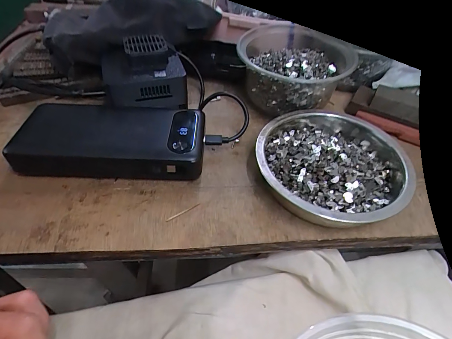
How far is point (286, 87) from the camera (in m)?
0.274
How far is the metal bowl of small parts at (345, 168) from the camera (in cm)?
24.3
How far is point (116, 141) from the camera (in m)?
0.240
